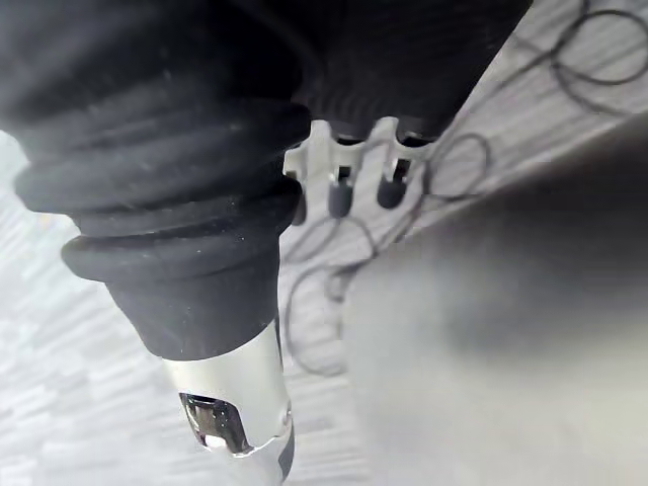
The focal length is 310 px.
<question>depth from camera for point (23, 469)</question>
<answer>approx. 1.10 m</answer>
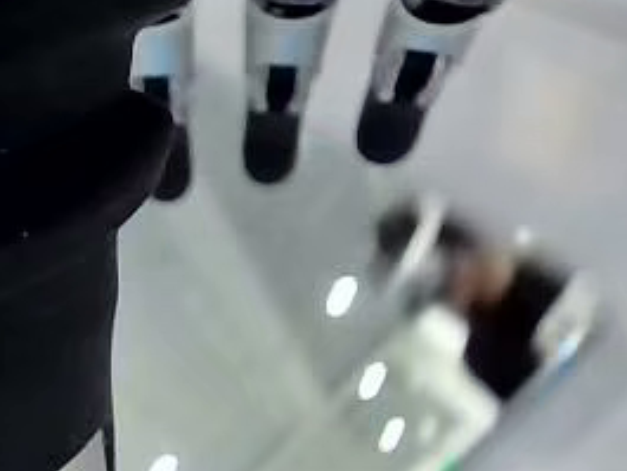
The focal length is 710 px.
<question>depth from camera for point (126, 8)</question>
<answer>approx. 0.06 m</answer>
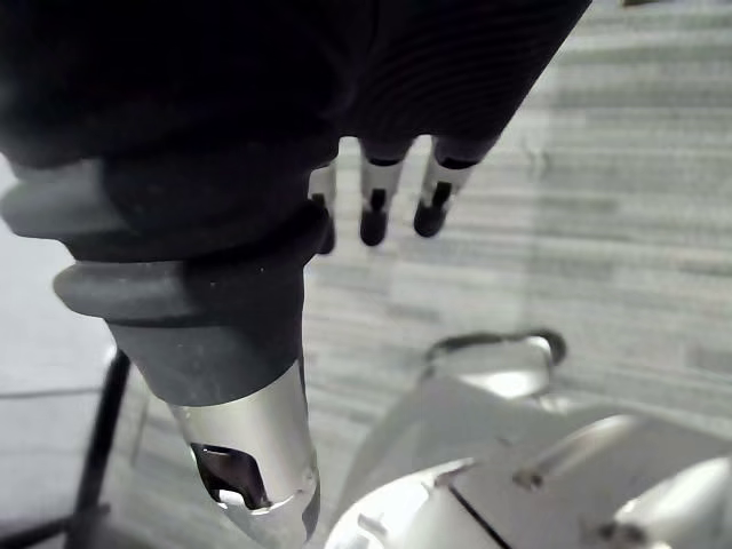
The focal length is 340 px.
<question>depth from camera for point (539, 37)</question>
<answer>approx. 0.07 m</answer>
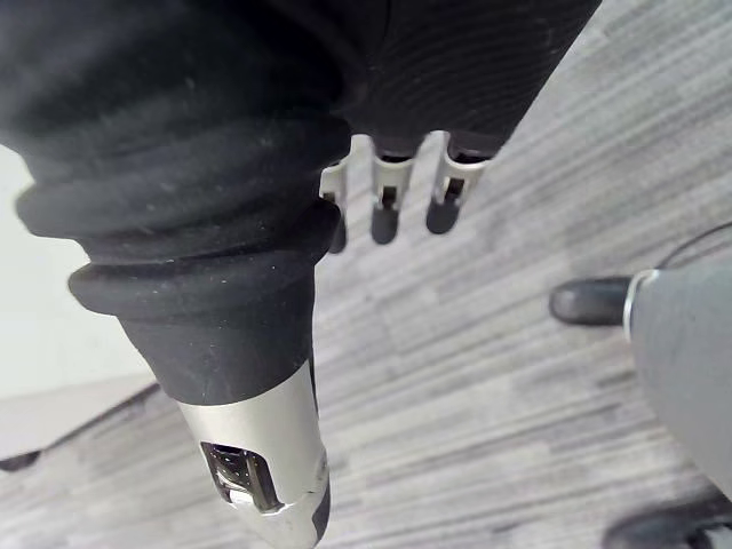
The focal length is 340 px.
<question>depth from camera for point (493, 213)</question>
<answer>approx. 0.54 m</answer>
